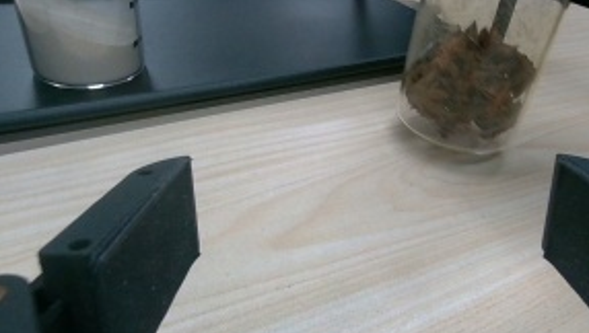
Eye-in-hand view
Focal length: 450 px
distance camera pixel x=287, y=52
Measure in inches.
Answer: Roughly 12.1 in.
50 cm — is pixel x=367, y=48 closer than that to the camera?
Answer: Yes.
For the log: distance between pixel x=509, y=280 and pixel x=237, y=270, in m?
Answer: Roughly 0.102 m.
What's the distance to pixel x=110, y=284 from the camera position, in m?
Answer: Roughly 0.070 m.
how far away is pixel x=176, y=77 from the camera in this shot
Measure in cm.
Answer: Roughly 26.7 cm.
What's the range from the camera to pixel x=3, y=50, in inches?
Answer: Roughly 11.0 in.
